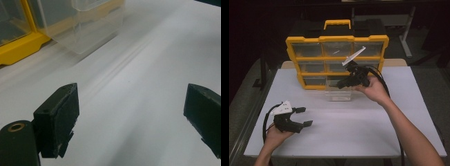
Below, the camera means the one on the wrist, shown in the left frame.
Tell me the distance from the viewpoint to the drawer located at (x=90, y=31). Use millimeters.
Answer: It's roughly 228 millimeters from the lens.
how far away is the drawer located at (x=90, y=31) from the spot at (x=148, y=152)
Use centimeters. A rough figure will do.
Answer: Around 18 centimeters, point to point.
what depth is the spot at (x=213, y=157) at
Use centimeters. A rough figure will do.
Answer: Around 16 centimeters.
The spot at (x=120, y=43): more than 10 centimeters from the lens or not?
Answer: yes
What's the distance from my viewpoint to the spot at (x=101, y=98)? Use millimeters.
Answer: About 202 millimeters from the camera.
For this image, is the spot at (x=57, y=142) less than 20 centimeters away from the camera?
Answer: yes
